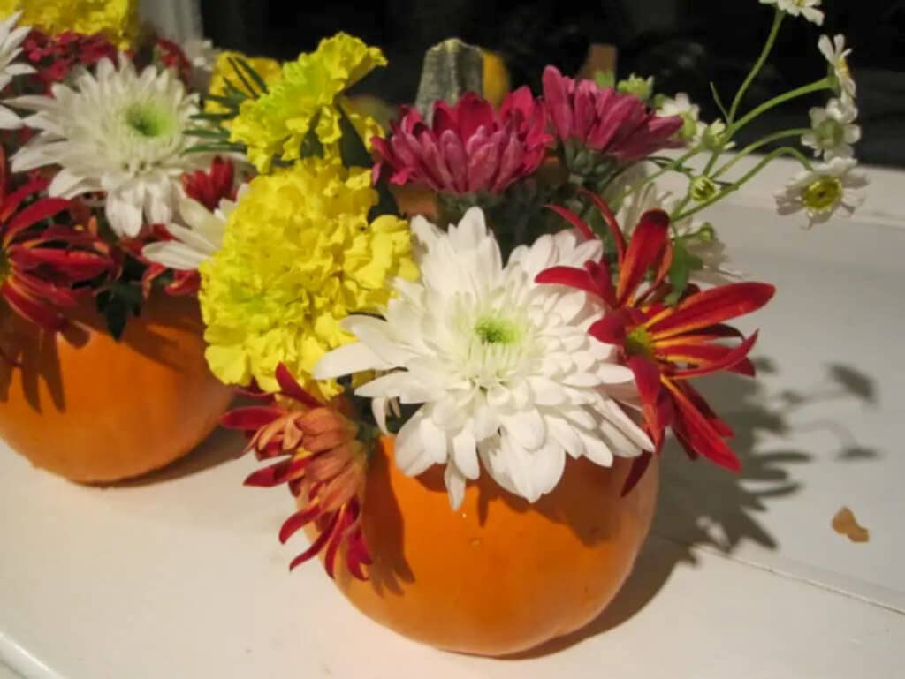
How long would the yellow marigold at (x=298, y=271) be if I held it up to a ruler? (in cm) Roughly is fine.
9 cm.

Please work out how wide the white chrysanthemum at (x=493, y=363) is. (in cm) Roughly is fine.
10 cm.

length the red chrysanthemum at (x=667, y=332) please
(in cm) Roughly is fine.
10 cm.

